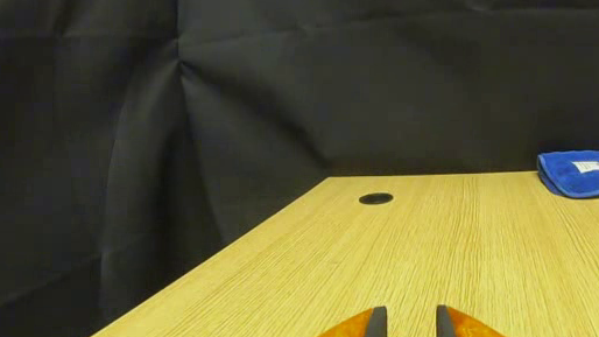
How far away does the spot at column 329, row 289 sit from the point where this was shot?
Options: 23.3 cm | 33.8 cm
33.8 cm

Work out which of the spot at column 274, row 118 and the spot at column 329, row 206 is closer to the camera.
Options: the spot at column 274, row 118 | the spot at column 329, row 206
the spot at column 329, row 206

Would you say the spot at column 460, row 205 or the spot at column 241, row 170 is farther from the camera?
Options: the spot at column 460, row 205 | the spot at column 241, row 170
the spot at column 241, row 170

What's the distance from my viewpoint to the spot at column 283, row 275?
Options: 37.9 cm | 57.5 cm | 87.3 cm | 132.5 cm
37.9 cm

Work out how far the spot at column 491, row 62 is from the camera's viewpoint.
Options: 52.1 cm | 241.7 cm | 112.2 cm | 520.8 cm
52.1 cm

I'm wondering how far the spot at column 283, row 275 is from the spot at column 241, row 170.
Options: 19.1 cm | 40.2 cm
40.2 cm

